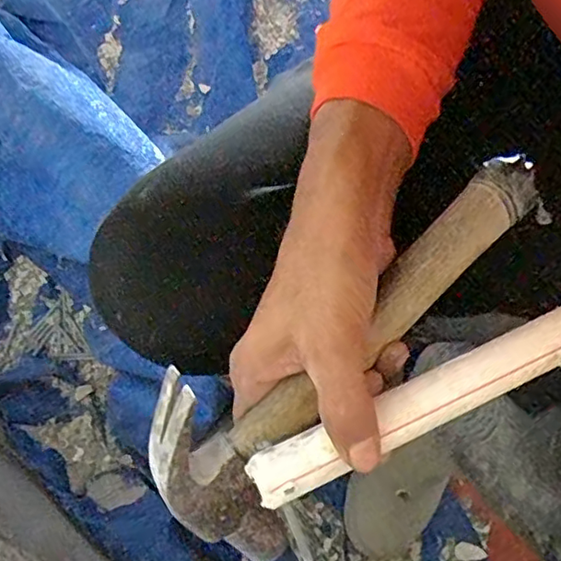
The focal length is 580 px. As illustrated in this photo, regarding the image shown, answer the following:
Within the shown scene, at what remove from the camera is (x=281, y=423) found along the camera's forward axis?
0.293 metres

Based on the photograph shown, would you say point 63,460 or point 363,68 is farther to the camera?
point 63,460

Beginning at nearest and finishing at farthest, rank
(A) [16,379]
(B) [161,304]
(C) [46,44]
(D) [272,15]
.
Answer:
(B) [161,304] < (A) [16,379] < (C) [46,44] < (D) [272,15]

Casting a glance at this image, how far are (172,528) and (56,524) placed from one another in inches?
5.29

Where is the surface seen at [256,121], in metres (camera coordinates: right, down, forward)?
(-0.016, -0.104, 0.383)

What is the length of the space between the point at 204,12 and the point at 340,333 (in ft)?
2.733

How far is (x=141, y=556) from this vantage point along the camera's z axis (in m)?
0.651

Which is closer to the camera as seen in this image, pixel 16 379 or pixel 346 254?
pixel 346 254

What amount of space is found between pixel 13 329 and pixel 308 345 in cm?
61.2

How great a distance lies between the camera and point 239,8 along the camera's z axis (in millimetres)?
956

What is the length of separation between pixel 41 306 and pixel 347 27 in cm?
59.8

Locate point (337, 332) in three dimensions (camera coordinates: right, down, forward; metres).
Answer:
(0.026, 0.024, 0.272)

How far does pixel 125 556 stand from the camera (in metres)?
0.649

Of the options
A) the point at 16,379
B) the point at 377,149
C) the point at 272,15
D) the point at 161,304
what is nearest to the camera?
the point at 377,149

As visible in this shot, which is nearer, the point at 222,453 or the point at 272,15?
the point at 222,453

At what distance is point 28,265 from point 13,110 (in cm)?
23.3

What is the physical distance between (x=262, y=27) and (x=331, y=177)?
754 millimetres

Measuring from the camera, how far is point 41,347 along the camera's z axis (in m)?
0.758

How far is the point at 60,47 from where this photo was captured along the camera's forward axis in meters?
0.833

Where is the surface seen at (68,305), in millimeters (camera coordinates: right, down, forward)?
(-289, 34, 771)

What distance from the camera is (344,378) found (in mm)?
270

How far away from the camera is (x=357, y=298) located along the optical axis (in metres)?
0.278

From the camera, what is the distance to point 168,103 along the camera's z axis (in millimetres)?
883
